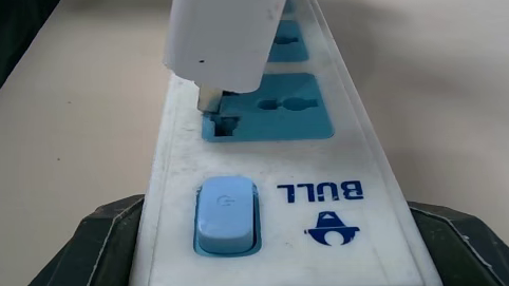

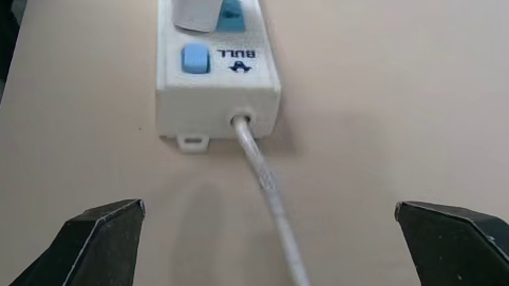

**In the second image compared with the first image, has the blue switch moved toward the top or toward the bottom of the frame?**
toward the top

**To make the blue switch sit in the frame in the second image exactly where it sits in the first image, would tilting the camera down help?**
no

